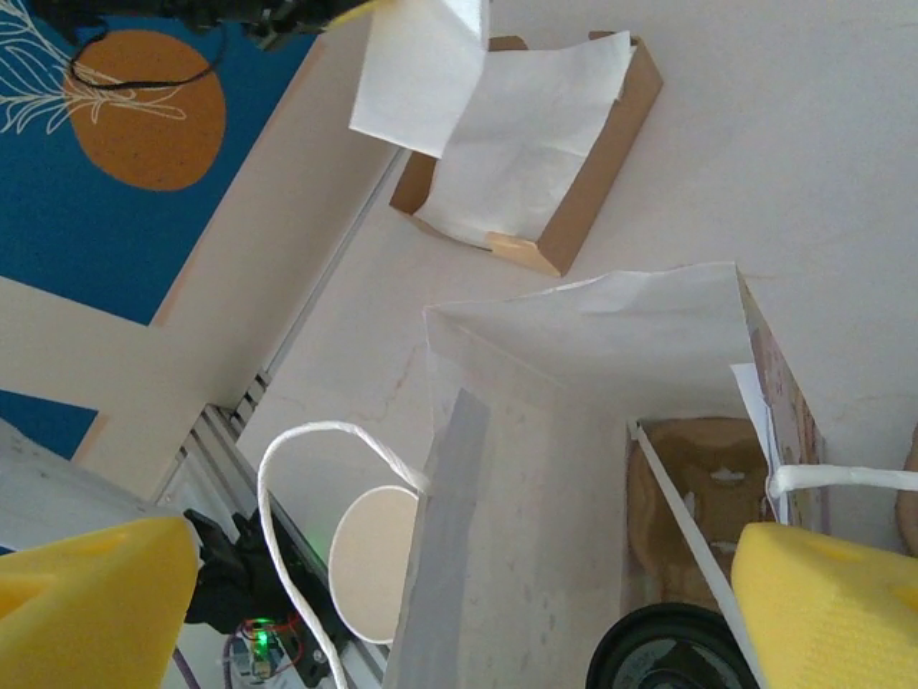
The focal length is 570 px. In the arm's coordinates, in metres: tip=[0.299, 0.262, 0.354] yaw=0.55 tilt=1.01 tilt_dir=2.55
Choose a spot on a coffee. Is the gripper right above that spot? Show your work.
Coffee: at (663, 653)
Spot straight below the gripper: (764, 580)
Gap right in the image ≈ -0.029 m
Gap up in the image ≈ -0.032 m
Image right, in the arm's axes = (cos(yaw), sin(yaw)) = (cos(0.55), sin(0.55)) = (0.853, 0.523)
Image up, in the arm's axes = (-sin(yaw), cos(yaw)) = (-0.523, 0.853)
Move = gap right × image right + gap up × image up = -0.029 × (0.853, 0.523) + (-0.032) × (-0.523, 0.853) = (-0.008, -0.042) m
Goal = tip + move = (0.299, 0.262) + (-0.008, -0.042) = (0.291, 0.220) m
Length of the move = √((-0.008)² + (-0.042)²) = 0.043 m
Lined up (within 0.02 m)? 0.043 ≥ 0.02, so no
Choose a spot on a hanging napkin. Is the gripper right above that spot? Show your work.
Hanging napkin: at (416, 72)
Spot straight below the gripper: (764, 580)
Gap right in the image ≈ -0.112 m
Gap up in the image ≈ 0.294 m
Image right, in the arm's axes = (cos(yaw), sin(yaw)) = (cos(0.55), sin(0.55)) = (0.853, 0.523)
Image up, in the arm's axes = (-sin(yaw), cos(yaw)) = (-0.523, 0.853)
Move = gap right × image right + gap up × image up = -0.112 × (0.853, 0.523) + 0.294 × (-0.523, 0.853) = (-0.249, 0.192) m
Goal = tip + move = (0.299, 0.262) + (-0.249, 0.192) = (0.050, 0.454) m
Length of the move = √((-0.249)² + 0.192²) = 0.314 m
Lined up (within 0.02 m)? 0.314 ≥ 0.02, so no
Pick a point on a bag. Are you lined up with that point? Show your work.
Bag: at (574, 345)
Spot straight below the gripper: (764, 580)
Gap right in the image ≈ -0.026 m
Gap up in the image ≈ 0.088 m
Image right, in the arm's axes = (cos(yaw), sin(yaw)) = (cos(0.55), sin(0.55)) = (0.853, 0.523)
Image up, in the arm's axes = (-sin(yaw), cos(yaw)) = (-0.523, 0.853)
Move = gap right × image right + gap up × image up = -0.026 × (0.853, 0.523) + 0.088 × (-0.523, 0.853) = (-0.068, 0.061) m
Goal = tip + move = (0.299, 0.262) + (-0.068, 0.061) = (0.231, 0.323) m
Length of the move = √((-0.068)² + 0.061²) = 0.091 m
Lined up (within 0.02 m)? 0.091 ≥ 0.02, so no
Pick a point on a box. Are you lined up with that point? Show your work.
Box: at (574, 230)
Spot straight below the gripper: (764, 580)
Gap right in the image ≈ -0.094 m
Gap up in the image ≈ 0.285 m
Image right, in the arm's axes = (cos(yaw), sin(yaw)) = (cos(0.55), sin(0.55)) = (0.853, 0.523)
Image up, in the arm's axes = (-sin(yaw), cos(yaw)) = (-0.523, 0.853)
Move = gap right × image right + gap up × image up = -0.094 × (0.853, 0.523) + 0.285 × (-0.523, 0.853) = (-0.229, 0.194) m
Goal = tip + move = (0.299, 0.262) + (-0.229, 0.194) = (0.070, 0.456) m
Length of the move = √((-0.229)² + 0.194²) = 0.300 m
Lined up (within 0.02 m)? 0.300 ≥ 0.02, so no
